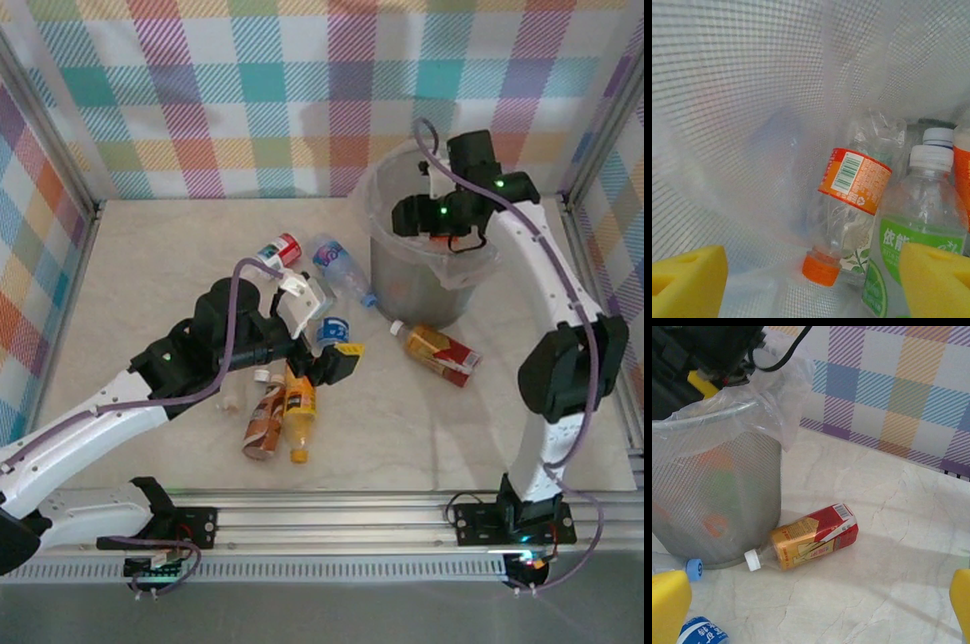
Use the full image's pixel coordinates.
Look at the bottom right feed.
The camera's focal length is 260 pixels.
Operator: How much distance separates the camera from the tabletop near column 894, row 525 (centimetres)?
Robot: 49 centimetres.
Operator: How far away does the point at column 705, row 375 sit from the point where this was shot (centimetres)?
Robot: 22 centimetres.
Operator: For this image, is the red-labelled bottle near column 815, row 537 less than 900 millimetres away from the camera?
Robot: Yes.
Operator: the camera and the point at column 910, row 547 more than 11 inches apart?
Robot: Yes.
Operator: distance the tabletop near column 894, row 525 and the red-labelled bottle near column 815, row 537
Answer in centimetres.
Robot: 18 centimetres.
